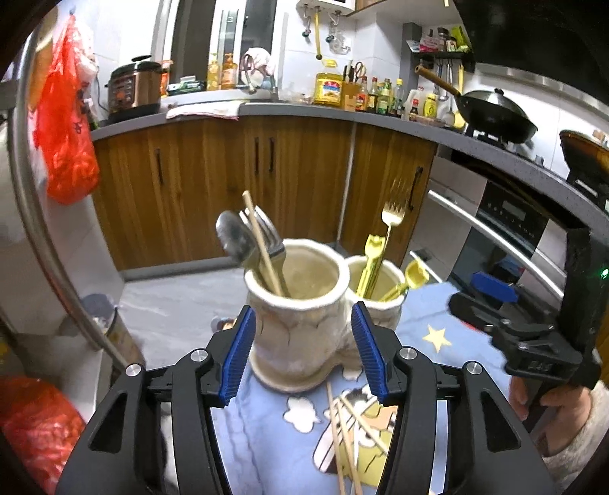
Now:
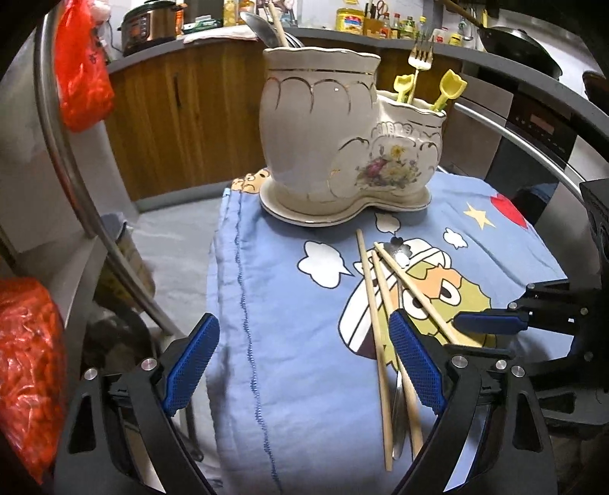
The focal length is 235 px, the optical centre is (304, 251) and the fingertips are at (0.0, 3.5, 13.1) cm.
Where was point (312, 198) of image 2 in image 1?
[291, 374]
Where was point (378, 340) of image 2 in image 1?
[339, 463]
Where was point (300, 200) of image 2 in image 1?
[282, 374]
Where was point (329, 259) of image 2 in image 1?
[306, 409]
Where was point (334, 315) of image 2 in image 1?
[309, 450]
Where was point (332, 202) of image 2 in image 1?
[307, 372]
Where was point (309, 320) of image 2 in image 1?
[292, 455]
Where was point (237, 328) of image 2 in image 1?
[247, 463]
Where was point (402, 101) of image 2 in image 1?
[370, 275]
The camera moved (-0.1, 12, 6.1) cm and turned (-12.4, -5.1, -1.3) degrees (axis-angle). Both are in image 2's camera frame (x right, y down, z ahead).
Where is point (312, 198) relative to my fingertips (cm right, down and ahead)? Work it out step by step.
Match in image 1: (291, 374)
Lens distortion: too large to triangulate
Depth ≈ 18.2 cm
Right of the camera = (x − centre x) × depth ÷ focal length = (312 − 304) × 18.2 ÷ 235 = 0.6 cm
Down from the camera = (y − centre y) × depth ÷ focal length = (198 − 251) × 18.2 ÷ 235 = -4.1 cm
Offset = (right, down, depth) − fingertips = (0.6, -4.1, 18.2) − (0.0, 3.5, 13.1) = (0.6, -7.6, 5.1) cm
Between the fingers? no
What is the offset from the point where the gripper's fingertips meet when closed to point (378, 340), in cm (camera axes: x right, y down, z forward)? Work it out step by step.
Match in image 1: (339, 463)
Lens distortion: too large to triangulate
Depth ≈ 14.0 cm
Right of the camera ≈ 4.8 cm
Down from the camera ≈ 5.7 cm
Offset = (right, down, depth) − fingertips = (4.8, 5.7, 14.0) − (0.0, 3.5, 13.1) = (4.8, 2.2, 0.9) cm
Between the fingers? no
